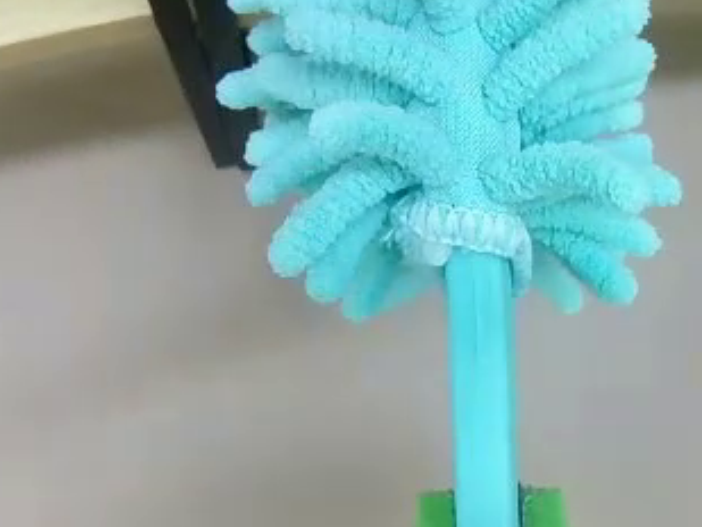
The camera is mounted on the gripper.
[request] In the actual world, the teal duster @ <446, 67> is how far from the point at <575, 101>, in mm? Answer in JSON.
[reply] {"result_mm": 22}
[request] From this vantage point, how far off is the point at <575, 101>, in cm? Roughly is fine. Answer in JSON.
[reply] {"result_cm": 12}
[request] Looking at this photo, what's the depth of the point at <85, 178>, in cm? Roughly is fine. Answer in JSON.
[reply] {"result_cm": 37}
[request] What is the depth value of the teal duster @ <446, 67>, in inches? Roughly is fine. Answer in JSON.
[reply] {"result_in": 4}
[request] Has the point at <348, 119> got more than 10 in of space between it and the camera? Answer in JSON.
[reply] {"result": false}
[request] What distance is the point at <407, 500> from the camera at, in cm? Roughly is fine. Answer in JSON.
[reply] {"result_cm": 36}
